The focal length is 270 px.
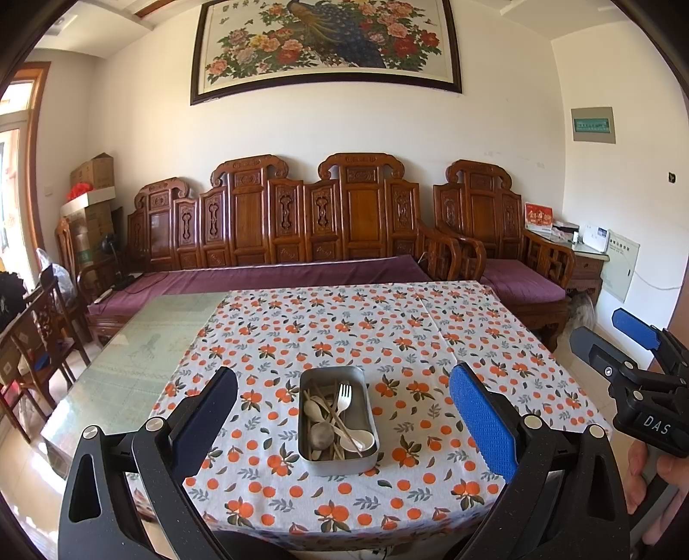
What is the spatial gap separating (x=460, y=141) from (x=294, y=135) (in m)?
1.070

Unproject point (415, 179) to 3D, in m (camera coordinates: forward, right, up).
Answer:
(1.529, 0.451, 0.720)

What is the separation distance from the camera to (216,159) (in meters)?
1.422

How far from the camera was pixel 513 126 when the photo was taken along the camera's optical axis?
1334 mm

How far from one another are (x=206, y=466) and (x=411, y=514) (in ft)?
1.106

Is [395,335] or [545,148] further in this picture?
[545,148]

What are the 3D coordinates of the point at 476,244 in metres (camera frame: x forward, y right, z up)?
(1.055, 0.585, 0.213)

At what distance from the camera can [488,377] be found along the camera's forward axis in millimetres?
517

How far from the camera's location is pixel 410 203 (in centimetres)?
151.9

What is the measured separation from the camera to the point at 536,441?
0.177 ft

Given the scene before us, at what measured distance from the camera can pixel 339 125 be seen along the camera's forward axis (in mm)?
1385

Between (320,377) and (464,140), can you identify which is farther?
(464,140)

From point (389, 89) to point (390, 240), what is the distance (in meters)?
0.996

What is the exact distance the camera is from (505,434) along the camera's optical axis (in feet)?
0.211

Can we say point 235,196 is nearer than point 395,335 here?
No

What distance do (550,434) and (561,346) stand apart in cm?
181.5

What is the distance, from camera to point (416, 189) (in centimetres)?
149.8

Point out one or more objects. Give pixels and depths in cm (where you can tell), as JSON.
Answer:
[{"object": "orange-print cloth", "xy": [388, 336], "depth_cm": 68.3}, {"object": "framed peacock painting", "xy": [327, 43]}, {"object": "carved wooden bench", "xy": [302, 224], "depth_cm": 153.4}]
